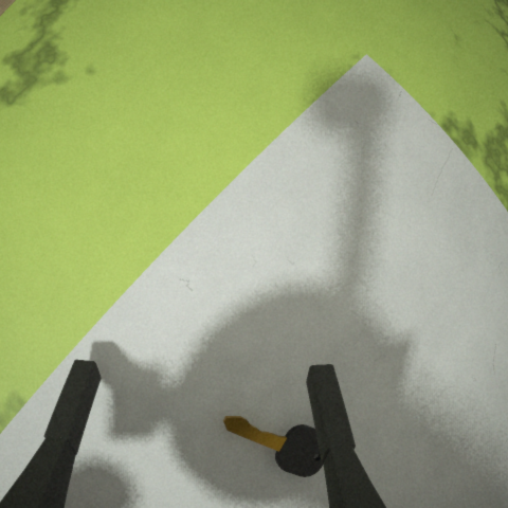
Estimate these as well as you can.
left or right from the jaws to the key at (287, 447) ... right
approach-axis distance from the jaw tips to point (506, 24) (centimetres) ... 22
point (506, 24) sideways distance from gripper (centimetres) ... right: 28
